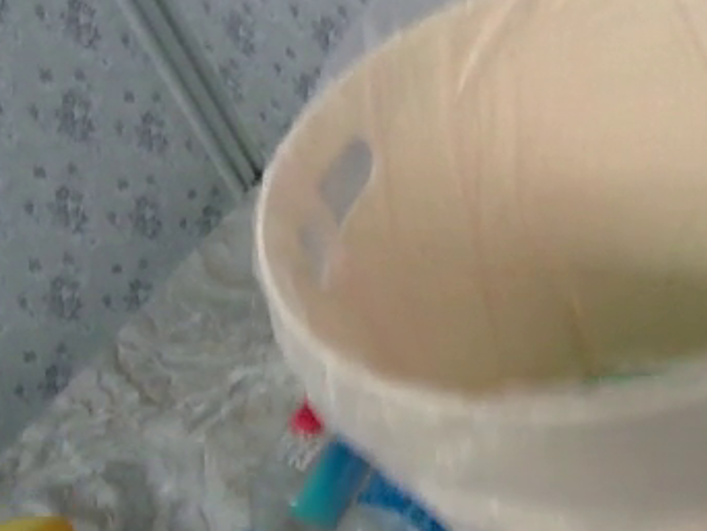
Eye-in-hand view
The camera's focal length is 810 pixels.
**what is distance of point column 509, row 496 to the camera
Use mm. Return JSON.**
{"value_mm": 238}

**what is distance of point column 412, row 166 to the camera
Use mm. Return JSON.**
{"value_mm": 415}

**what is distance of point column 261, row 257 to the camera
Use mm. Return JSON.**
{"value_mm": 304}

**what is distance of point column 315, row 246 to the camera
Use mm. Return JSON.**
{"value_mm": 355}

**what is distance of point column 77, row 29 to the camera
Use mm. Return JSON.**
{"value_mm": 777}

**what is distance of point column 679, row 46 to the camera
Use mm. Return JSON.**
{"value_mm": 385}

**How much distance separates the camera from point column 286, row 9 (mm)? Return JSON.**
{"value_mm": 724}

